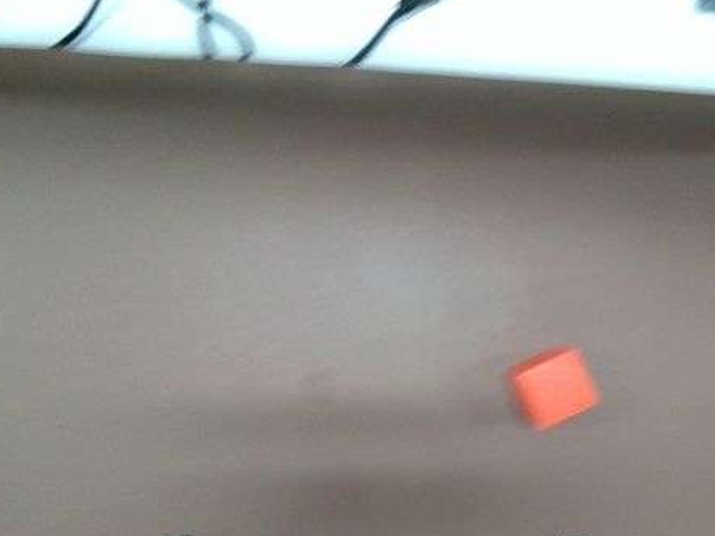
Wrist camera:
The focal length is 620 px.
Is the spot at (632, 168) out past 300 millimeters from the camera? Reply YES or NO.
YES
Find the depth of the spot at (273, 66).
roughly 547 millimeters
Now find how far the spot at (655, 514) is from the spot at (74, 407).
roughly 507 millimeters
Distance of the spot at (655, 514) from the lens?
roughly 504 millimeters
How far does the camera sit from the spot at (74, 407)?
roughly 531 millimeters
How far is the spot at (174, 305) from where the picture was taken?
roughly 534 millimeters
